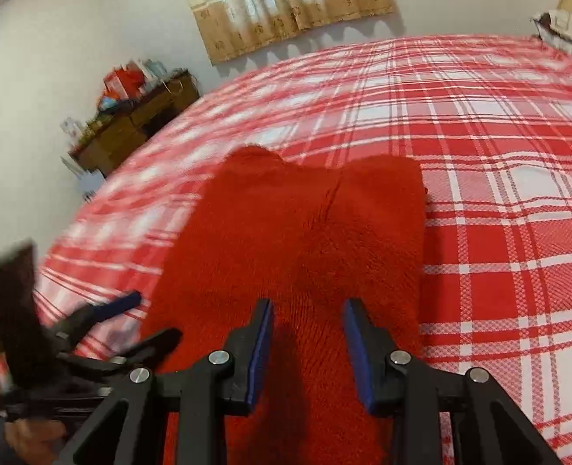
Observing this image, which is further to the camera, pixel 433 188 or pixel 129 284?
pixel 129 284

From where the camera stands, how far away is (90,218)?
1.705 ft

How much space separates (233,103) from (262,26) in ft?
4.714

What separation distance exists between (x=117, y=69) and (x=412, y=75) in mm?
2412

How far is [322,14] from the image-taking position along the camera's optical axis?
4.526ft

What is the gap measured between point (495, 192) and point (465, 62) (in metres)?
0.457

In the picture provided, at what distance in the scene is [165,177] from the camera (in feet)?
1.502

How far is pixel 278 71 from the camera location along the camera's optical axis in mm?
859

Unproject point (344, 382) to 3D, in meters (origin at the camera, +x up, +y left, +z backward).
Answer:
(-0.069, -0.026, -0.109)

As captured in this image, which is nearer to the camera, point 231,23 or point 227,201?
point 227,201

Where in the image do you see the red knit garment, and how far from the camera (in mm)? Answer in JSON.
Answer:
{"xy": [304, 250], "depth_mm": 160}

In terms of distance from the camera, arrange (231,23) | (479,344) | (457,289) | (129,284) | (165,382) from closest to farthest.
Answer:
(165,382) < (479,344) < (457,289) < (129,284) < (231,23)

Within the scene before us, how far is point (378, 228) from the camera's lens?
153 millimetres

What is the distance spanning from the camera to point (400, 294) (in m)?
0.127

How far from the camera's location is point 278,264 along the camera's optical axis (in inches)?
6.41

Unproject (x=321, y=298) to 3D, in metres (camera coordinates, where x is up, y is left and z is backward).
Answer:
(-0.035, -0.019, -0.139)

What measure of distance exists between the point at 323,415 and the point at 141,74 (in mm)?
2715

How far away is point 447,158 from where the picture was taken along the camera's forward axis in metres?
0.210
